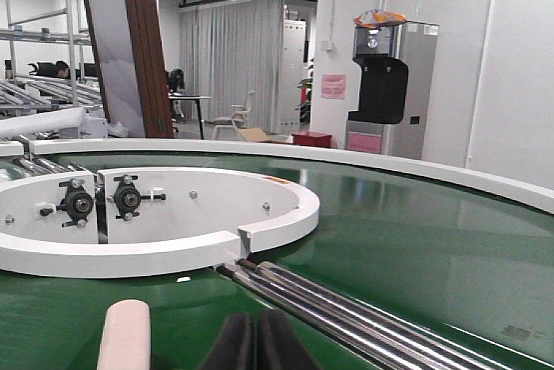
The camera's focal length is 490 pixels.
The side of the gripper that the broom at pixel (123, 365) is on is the left.
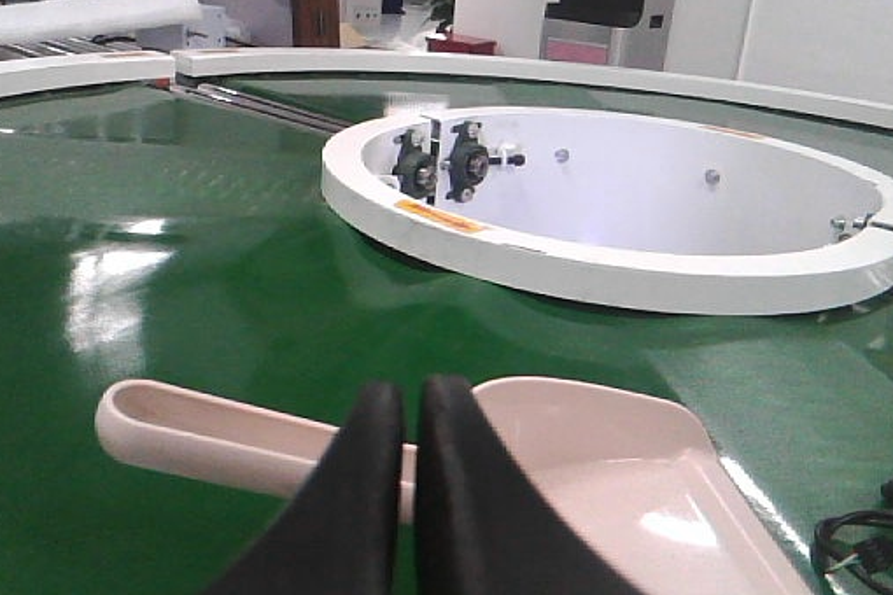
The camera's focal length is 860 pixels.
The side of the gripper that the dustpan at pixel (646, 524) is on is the right.
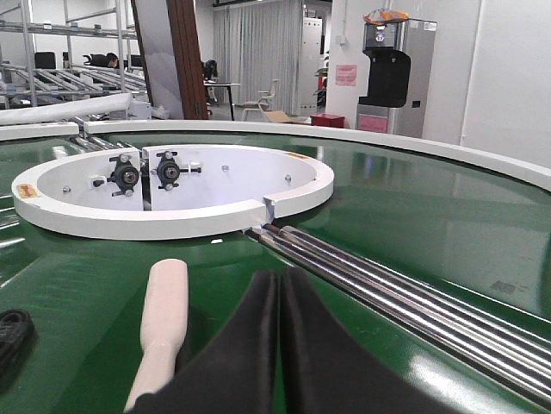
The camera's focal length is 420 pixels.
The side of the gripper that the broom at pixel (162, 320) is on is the left.
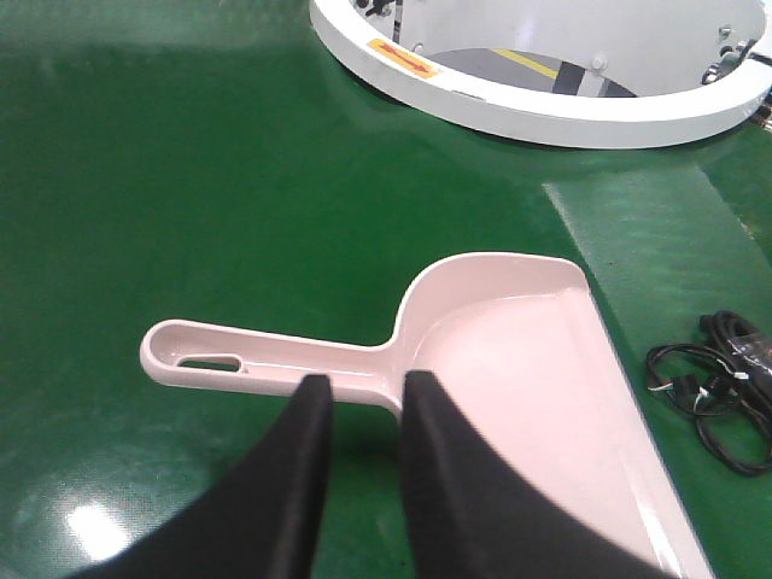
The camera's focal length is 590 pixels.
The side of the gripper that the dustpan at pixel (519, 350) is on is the right.
